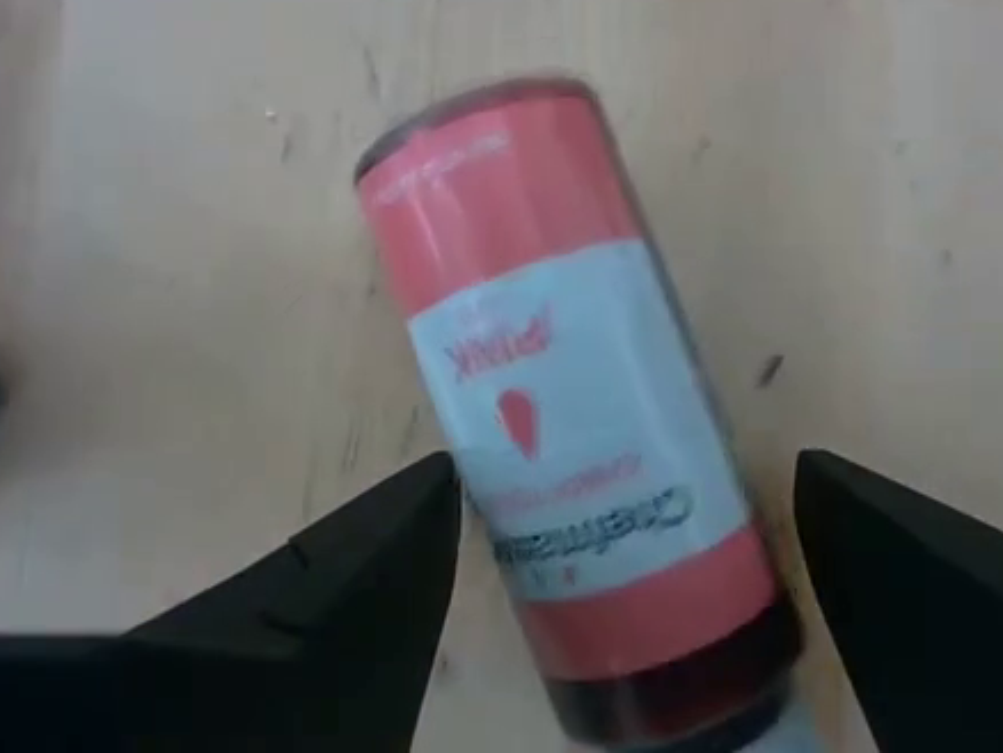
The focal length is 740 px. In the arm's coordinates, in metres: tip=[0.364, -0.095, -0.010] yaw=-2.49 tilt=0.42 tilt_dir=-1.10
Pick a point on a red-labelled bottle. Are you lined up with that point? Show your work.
Red-labelled bottle: pixel (564, 461)
Going straight down, the gripper lands at: (633, 478)
Gap right in the image ≈ -0.012 m
Gap up in the image ≈ 0.005 m
Image right, in the arm's axes = (cos(yaw), sin(yaw)) = (cos(-2.49), sin(-2.49)) = (-0.795, -0.606)
Image up, in the arm's axes = (-sin(yaw), cos(yaw)) = (0.606, -0.795)
Move = gap right × image right + gap up × image up = -0.012 × (-0.795, -0.606) + 0.005 × (0.606, -0.795) = (0.013, 0.003) m
Goal = tip + move = (0.364, -0.095) + (0.013, 0.003) = (0.377, -0.092) m
Length of the move = √(0.013² + 0.003²) = 0.013 m
Lined up (within 0.02 m)? 0.013 < 0.02, so yes
